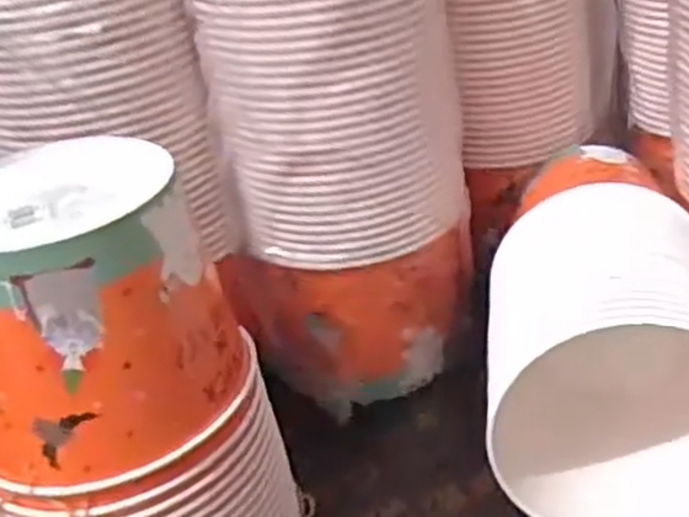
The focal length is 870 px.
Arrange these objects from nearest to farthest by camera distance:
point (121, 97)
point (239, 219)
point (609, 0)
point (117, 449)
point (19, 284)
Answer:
point (19, 284), point (117, 449), point (121, 97), point (239, 219), point (609, 0)

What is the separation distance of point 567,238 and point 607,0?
10.33 inches

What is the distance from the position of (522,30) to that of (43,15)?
13.11 inches

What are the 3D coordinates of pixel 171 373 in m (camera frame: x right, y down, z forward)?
(-0.089, 0.060, 0.482)

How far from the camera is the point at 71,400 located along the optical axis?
18.08 inches

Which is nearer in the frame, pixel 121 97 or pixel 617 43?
pixel 121 97

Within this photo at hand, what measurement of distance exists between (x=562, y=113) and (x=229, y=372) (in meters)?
0.361

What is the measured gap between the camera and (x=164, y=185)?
18.46 inches

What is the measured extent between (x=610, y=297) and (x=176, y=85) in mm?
324

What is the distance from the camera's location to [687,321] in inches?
18.76

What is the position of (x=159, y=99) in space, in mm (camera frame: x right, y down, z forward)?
(-122, -107, 610)

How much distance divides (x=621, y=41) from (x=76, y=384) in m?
0.526

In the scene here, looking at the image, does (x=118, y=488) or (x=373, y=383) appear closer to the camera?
(x=118, y=488)

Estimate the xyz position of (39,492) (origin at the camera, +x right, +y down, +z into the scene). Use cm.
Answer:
(-15.4, 12.0, 48.0)

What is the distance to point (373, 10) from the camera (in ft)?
1.834

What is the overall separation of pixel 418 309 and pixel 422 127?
14.2 cm

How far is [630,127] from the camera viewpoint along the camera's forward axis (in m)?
0.757

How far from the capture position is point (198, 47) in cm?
60.1

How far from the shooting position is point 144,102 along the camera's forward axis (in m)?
0.604

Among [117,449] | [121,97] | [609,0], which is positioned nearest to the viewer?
[117,449]

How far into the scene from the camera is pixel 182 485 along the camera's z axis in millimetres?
502

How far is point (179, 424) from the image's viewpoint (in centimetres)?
48.9
